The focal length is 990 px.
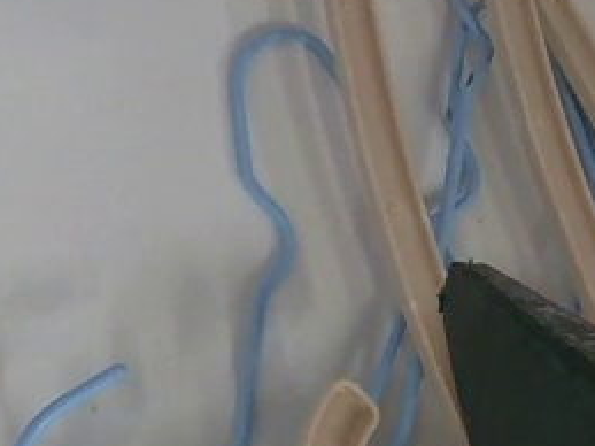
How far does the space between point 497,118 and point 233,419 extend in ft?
0.449

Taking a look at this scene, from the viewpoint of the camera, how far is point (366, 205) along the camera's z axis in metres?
0.321

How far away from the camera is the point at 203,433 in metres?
0.291

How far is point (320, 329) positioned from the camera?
309 mm

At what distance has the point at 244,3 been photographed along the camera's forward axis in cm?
32.6

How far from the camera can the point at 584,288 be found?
319mm

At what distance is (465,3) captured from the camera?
1.150 ft

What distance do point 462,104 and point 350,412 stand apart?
0.123 meters

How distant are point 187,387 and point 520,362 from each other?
182mm

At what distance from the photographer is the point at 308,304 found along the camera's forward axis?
1.016 ft

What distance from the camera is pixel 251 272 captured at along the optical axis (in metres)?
0.306

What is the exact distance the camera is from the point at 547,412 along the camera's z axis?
11.6 centimetres

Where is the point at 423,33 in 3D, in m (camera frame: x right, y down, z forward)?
(0.042, -0.065, 0.344)

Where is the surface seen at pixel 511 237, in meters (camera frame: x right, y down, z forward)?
(0.068, 0.004, 0.336)

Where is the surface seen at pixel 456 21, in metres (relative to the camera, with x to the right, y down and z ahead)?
(0.053, -0.070, 0.347)
